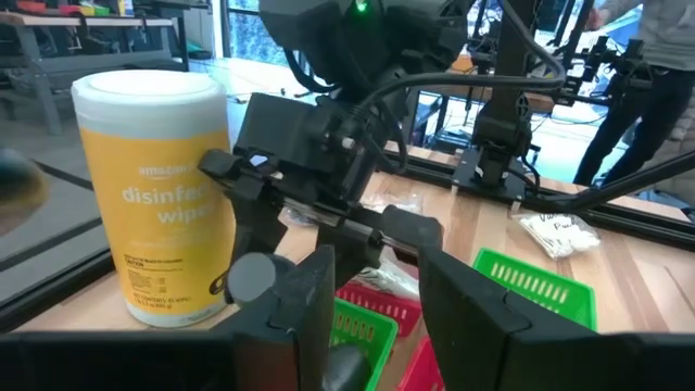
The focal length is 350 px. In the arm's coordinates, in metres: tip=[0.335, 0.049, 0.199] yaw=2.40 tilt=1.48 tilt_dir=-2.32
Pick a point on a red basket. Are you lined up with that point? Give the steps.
Red basket: at (399, 308)
Where the gripper would land, going straight down: below the image
Gap right in the image ≈ 0.051 m
Gap up in the image ≈ 0.155 m
Image right, in the arm's axes = (cos(yaw), sin(yaw)) = (cos(2.40), sin(2.40)) = (-0.737, 0.675)
Image up, in the arm's axes = (-sin(yaw), cos(yaw)) = (-0.675, -0.737)
Move = gap right × image right + gap up × image up = 0.051 × (-0.737, 0.675) + 0.155 × (-0.675, -0.737) = (-0.142, -0.080) m
Goal = tip + move = (0.335, 0.049) + (-0.142, -0.080) = (0.193, -0.031) m
Length of the move = √((-0.142)² + (-0.080)²) = 0.163 m
Lined up (within 0.02 m)? 0.163 ≥ 0.02, so no
